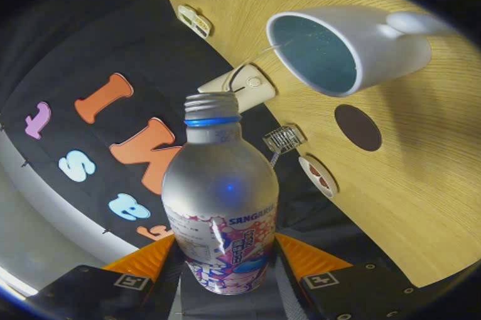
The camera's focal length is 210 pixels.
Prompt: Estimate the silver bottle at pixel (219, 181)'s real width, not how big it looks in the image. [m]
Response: 0.058 meters

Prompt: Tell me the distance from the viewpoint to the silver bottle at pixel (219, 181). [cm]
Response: 8.8 centimeters

